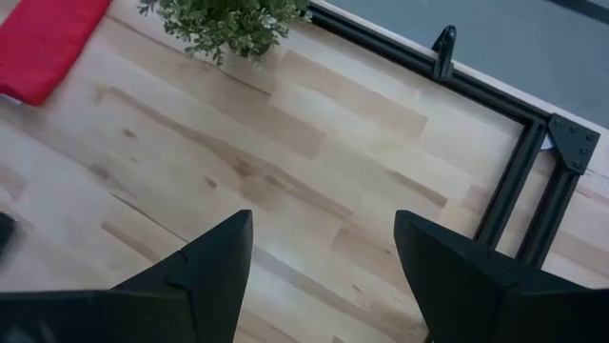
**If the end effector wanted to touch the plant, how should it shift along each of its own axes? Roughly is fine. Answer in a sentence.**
7 centimeters left, 9 centimeters up and 25 centimeters forward to get there.

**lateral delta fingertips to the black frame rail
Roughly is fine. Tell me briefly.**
Looks like 33 centimeters right.

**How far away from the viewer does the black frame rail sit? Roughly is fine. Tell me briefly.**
About 39 centimeters from the camera.

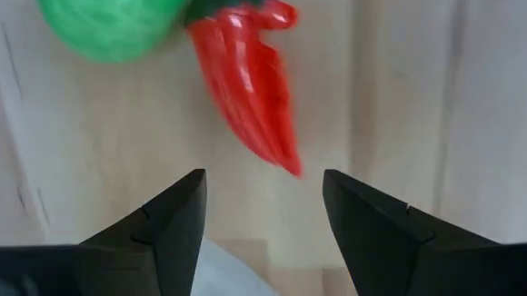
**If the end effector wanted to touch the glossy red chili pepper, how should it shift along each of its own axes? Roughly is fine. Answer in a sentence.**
1 centimeter left, 6 centimeters up and 3 centimeters forward to get there.

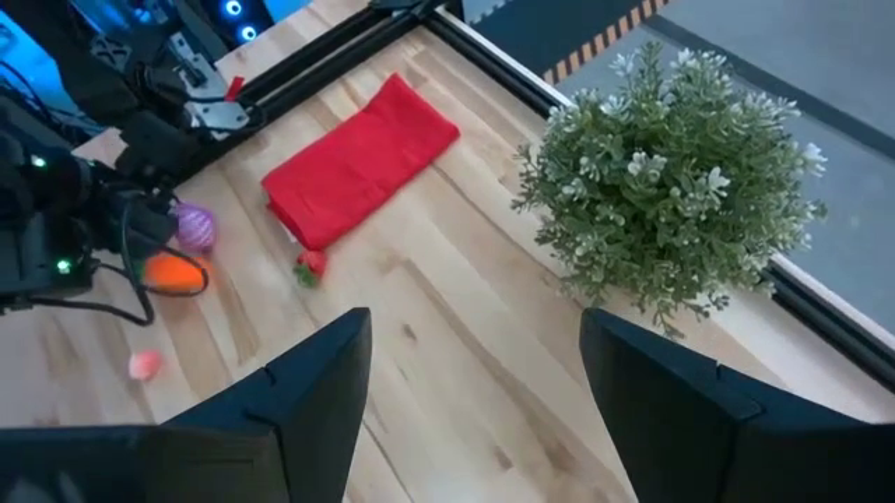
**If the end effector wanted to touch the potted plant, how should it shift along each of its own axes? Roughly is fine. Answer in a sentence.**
12 centimeters right, 1 centimeter up and 18 centimeters forward to get there.

